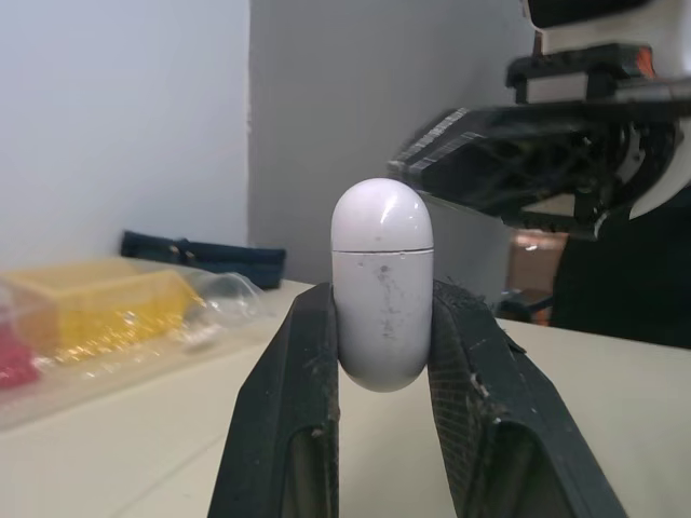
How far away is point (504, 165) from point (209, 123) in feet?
2.553

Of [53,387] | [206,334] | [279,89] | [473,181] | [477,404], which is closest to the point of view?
[477,404]

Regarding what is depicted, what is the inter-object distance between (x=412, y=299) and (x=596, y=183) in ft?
0.323

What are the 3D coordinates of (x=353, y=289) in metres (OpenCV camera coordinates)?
(0.001, 0.006, 0.081)

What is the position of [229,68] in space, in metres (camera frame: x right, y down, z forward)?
(-0.227, -0.373, 0.817)

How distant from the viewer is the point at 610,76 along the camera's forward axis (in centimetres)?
12.6

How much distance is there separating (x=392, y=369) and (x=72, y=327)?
1.365ft

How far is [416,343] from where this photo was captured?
0.081m

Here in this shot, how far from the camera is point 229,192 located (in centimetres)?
86.2

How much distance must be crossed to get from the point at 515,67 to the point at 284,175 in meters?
0.770

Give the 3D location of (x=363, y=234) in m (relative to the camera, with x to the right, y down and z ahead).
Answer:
(0.003, -0.005, 0.079)

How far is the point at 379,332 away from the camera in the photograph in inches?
3.11

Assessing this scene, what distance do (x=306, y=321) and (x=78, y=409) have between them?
0.357 metres

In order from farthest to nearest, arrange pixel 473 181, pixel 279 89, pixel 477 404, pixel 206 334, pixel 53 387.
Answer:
pixel 279 89 > pixel 206 334 > pixel 53 387 > pixel 473 181 > pixel 477 404

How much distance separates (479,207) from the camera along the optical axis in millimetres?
130

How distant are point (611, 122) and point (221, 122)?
0.799 meters

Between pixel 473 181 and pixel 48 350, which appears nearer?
pixel 473 181

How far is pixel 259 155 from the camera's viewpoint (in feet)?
2.913

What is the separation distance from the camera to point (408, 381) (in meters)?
0.084

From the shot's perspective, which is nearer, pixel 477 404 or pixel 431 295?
pixel 477 404

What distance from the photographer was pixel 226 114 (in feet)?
2.716

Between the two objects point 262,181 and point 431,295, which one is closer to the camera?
point 431,295

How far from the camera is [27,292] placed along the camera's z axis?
413 mm
